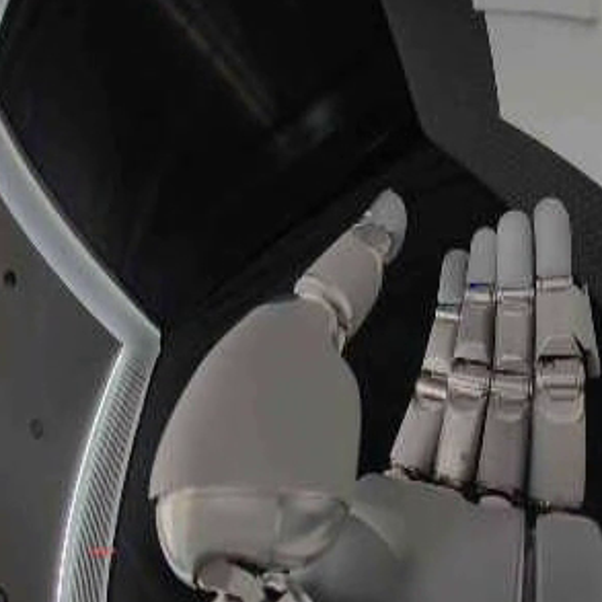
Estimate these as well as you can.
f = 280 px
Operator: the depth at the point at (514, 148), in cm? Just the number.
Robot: 24.9
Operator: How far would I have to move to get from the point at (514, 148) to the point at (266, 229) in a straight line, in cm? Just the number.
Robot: 133.2
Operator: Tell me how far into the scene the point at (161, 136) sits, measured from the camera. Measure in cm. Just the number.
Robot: 112.1
